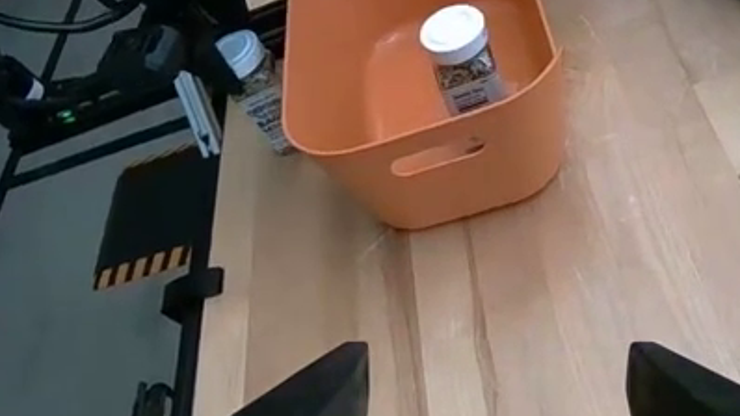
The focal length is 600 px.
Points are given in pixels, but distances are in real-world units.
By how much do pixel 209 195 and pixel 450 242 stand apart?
25.7cm

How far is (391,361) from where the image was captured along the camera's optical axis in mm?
410

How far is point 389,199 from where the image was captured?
1.367 ft

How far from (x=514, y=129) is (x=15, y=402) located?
6.303 ft

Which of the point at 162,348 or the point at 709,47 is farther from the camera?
the point at 162,348

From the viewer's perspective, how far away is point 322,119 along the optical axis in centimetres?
46.1

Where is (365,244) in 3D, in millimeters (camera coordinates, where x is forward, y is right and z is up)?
(478, -2, -29)

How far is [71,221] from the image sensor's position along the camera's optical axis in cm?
219.8

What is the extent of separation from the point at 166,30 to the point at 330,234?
186 millimetres

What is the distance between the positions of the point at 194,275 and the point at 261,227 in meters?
0.069

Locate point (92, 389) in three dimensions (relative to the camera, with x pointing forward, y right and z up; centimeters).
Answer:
(171.4, -75.9, -50.2)

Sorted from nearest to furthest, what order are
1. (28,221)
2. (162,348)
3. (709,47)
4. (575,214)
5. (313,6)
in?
(575,214) < (709,47) < (313,6) < (162,348) < (28,221)

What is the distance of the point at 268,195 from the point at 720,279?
14.67 inches

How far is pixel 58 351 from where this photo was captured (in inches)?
73.16

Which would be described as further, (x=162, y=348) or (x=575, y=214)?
(x=162, y=348)

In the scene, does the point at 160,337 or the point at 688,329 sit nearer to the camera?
the point at 688,329

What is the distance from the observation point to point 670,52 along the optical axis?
1.512ft

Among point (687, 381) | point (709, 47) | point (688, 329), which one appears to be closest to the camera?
point (687, 381)

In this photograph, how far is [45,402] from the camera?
1.763 m

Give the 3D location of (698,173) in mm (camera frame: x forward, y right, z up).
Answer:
(392, 224, 24)

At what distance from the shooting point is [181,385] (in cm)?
47.5

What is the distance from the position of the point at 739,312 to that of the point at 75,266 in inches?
81.83

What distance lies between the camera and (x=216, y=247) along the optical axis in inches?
21.41
